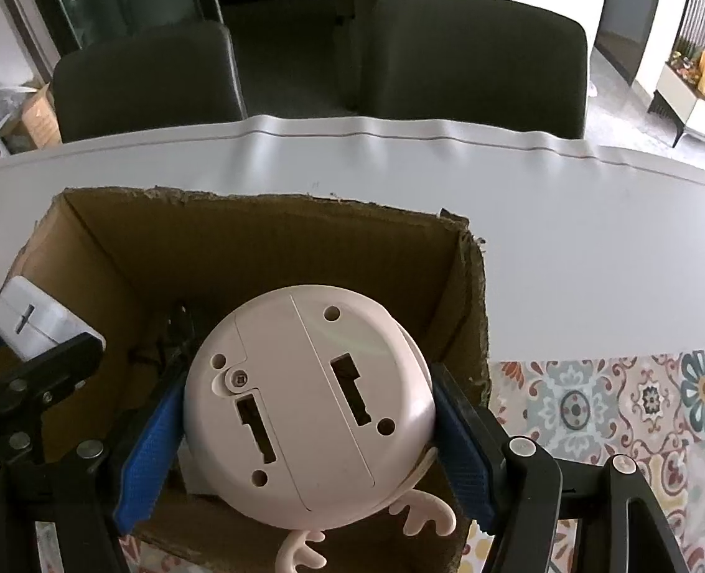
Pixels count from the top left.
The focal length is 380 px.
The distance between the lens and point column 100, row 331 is 23 cm.
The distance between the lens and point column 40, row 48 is 93 cm.
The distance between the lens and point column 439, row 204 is 36 cm.
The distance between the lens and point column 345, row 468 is 8 cm.
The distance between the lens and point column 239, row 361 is 10 cm.
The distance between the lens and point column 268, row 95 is 164 cm.
